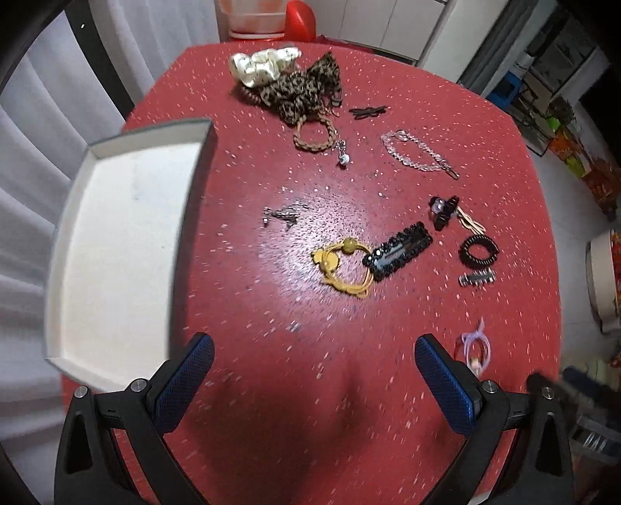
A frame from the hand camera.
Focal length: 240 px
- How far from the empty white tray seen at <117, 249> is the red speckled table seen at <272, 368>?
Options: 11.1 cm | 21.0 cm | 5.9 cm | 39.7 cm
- 21.0 cm
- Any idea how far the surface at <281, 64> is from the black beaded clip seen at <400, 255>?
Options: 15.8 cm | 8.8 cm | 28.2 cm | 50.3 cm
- 28.2 cm
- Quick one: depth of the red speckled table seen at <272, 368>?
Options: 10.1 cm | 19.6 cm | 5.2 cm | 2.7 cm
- 19.6 cm
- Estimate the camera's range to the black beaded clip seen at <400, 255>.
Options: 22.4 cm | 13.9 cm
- 22.4 cm
